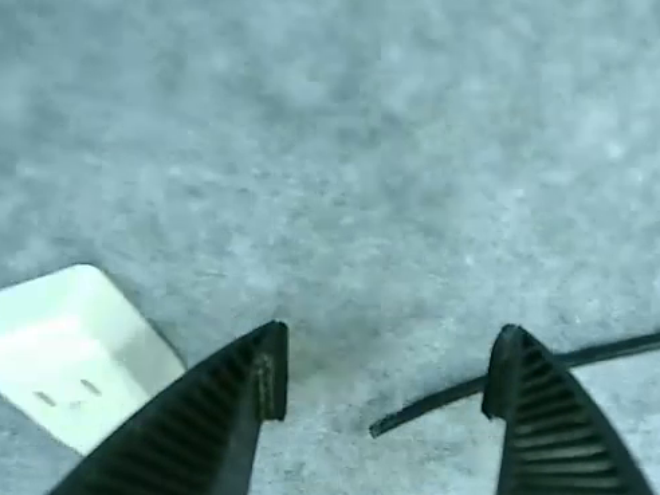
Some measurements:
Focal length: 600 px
true distance point x=175, y=310 to point x=209, y=10 (centimetres): 7
point x=362, y=145 range from camera (centimetres): 11
distant one of point x=129, y=246, point x=651, y=110: point x=129, y=246
depth reading for point x=451, y=187 (centimetres): 12
depth gap point x=175, y=310 vs point x=209, y=10 (centimetres): 5
